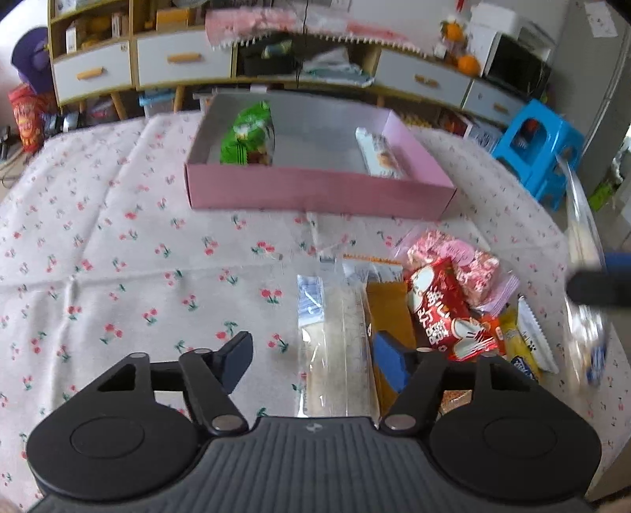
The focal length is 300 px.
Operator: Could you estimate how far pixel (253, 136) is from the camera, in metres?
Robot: ~0.225 m.
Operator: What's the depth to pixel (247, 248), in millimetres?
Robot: ~220 mm.
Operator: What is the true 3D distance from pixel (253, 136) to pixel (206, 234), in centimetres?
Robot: ~9.0 cm.
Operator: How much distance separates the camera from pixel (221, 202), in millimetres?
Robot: ~234 mm.
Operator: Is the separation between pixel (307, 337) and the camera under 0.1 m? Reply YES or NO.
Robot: NO.
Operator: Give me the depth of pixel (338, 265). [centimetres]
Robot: ~21.7 cm.
